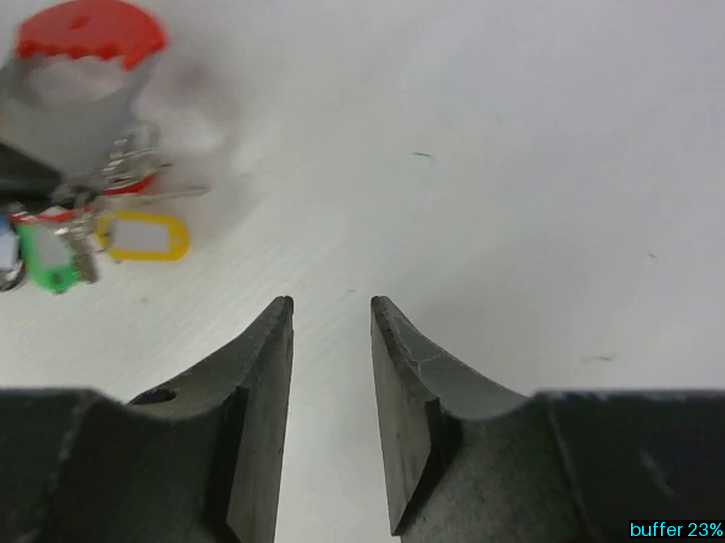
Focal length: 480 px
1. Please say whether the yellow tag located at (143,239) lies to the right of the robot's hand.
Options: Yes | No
No
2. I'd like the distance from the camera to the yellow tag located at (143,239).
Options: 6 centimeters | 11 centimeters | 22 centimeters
22 centimeters
